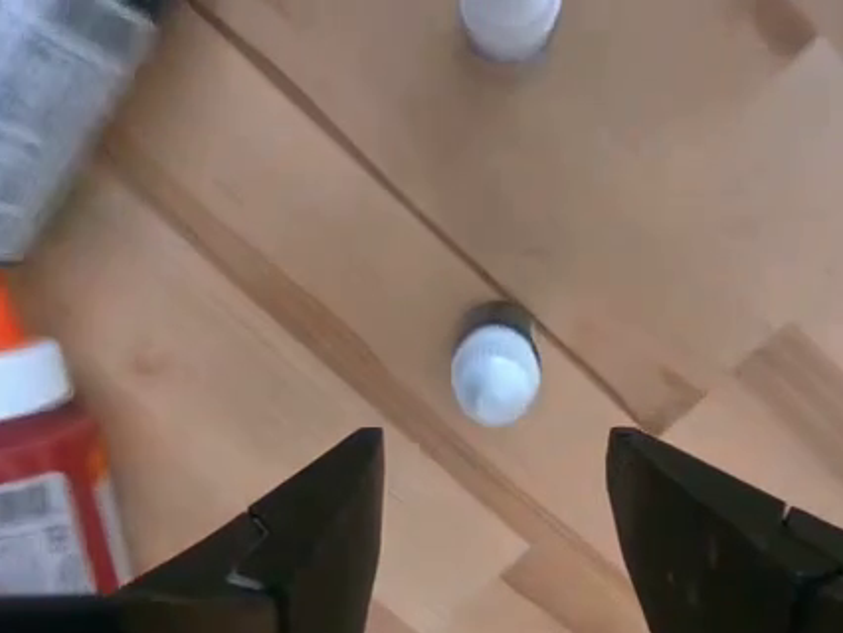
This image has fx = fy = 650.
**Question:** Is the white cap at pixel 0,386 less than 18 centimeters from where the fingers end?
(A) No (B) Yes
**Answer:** B

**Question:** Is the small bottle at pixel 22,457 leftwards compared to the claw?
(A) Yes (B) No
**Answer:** A

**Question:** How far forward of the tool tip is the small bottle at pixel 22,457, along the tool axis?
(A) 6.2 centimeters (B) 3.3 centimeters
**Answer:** B

